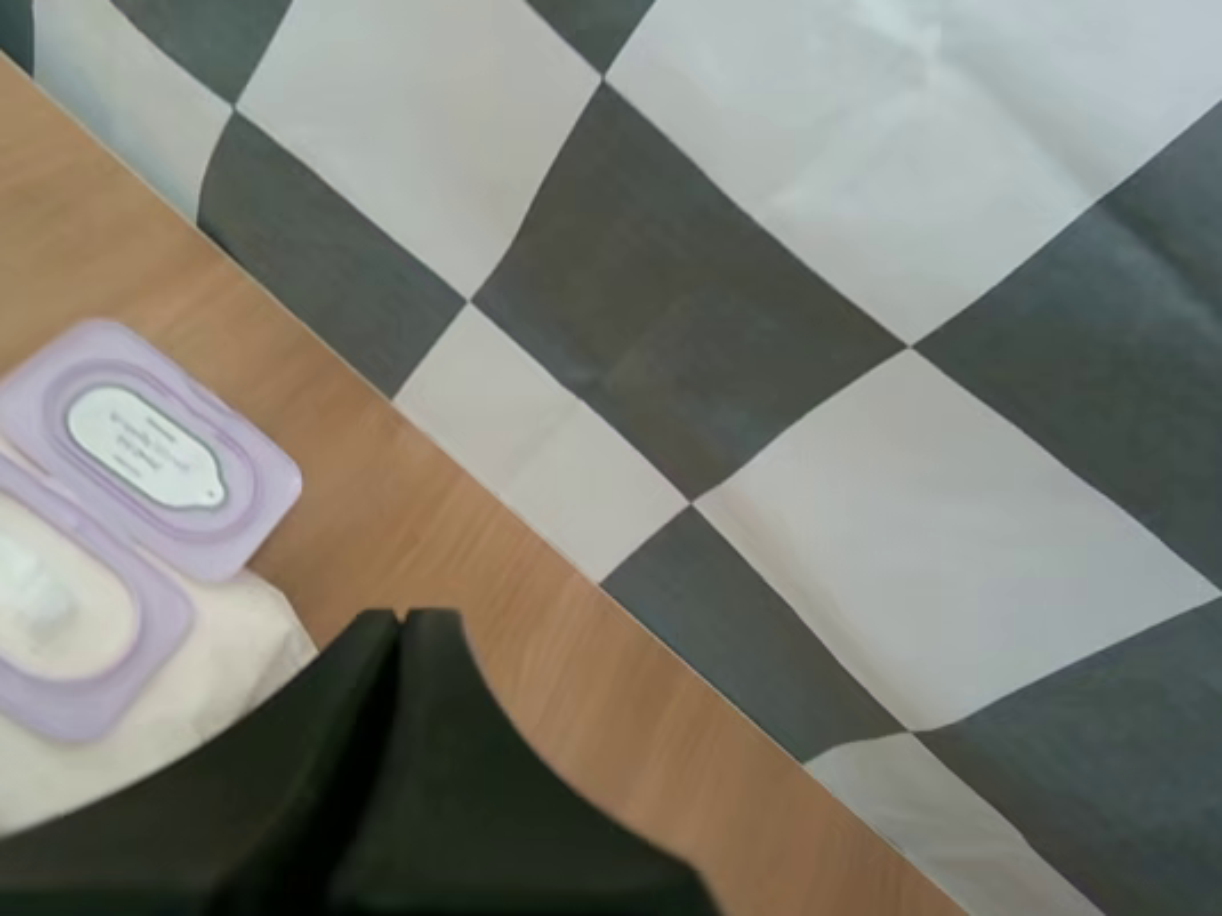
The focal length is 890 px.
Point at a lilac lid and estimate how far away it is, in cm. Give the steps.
Location: (99, 407)
Edge pixels: (32, 357), (261, 539)
Span in pixels = √((261 - 32)² + (539 - 357)²) = 293 px
Physical span ≈ 11.0 cm
Depth = focal length · physical span / span in pixels = 890 · 11.0 / 293 = 33.4 cm
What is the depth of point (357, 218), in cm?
46.2
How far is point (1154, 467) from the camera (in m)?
0.32
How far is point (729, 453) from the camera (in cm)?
42.1
